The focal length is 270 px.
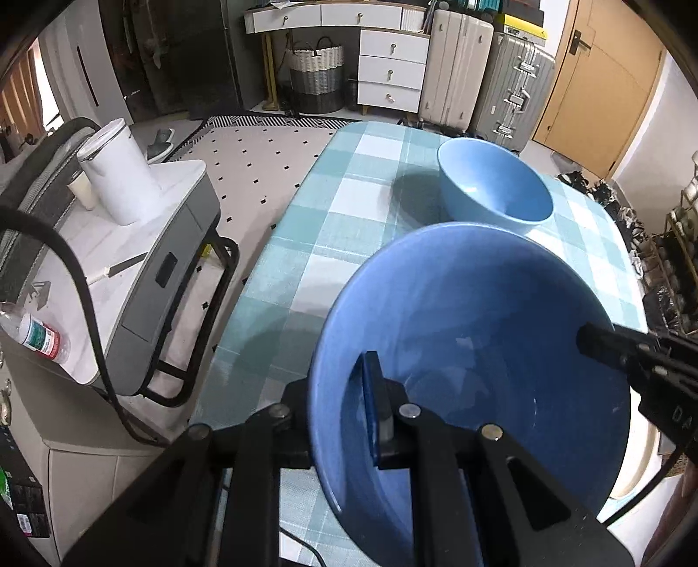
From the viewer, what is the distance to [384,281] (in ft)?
0.388

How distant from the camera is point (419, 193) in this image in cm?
35.6

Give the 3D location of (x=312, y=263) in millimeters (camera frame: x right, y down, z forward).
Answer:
(-39, -29, 294)

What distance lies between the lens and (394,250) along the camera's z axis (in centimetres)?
11.5

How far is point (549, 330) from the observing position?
13.1cm

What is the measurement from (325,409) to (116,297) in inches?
19.98

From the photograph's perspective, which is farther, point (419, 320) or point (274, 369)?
point (274, 369)

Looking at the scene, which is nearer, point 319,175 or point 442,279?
point 442,279

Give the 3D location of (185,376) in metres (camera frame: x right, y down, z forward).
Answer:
(-0.414, 0.222, 0.570)

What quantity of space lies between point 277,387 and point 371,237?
0.650 feet

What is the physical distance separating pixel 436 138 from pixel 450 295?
0.432 m

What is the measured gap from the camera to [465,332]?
0.161 meters

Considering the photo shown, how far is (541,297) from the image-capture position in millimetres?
132

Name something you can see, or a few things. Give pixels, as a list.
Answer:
- white kettle (120, 175)
- plastic bottle (37, 336)

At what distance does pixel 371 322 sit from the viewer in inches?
4.72

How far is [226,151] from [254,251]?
2.376 feet

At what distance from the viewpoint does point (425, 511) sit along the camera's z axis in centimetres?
3.9

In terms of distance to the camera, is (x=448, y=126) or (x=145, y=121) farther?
(x=145, y=121)
